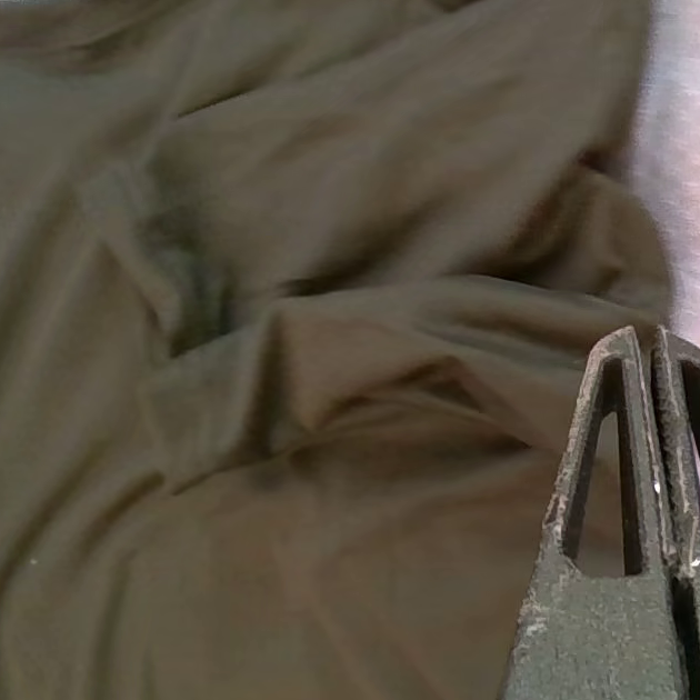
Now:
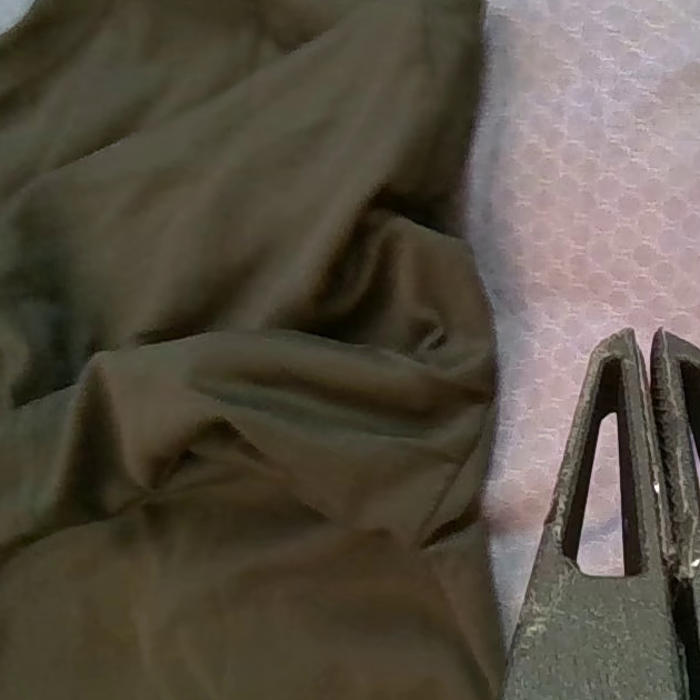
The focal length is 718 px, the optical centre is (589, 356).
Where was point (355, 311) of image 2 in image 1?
[540, 259]
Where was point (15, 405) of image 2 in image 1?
[175, 350]
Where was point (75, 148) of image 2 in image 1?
[202, 95]
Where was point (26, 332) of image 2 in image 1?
[173, 279]
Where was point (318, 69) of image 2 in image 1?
[497, 28]
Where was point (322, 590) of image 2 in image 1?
[500, 517]
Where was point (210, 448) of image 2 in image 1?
[388, 390]
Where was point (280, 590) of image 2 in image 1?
[455, 519]
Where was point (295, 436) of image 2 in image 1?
[516, 373]
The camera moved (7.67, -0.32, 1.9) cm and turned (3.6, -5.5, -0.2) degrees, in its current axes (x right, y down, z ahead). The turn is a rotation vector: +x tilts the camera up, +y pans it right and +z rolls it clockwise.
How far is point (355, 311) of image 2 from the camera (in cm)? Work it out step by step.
Match in image 1: (540, 259)
Lens distortion: small
Without the rotation = (540, 259) rotated by (-3.6, 5.5, 0.2) degrees = (609, 305)
Disparity in x = 609 - 355 = 254 px
Pixels from centre = 609 - 589 = 20 px
Depth = (focal length * move right - pixels from centre * move ahead) / disparity = (718 * 7.67 - 20 * 1.9) / 254 = (5507.06 - 38) / 254 = 5469.06 / 254 = 21.5 cm
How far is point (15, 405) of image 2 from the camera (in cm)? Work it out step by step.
Match in image 1: (175, 350)
Lens distortion: too large to triangulate
Depth by eye ≈ 24.6 cm
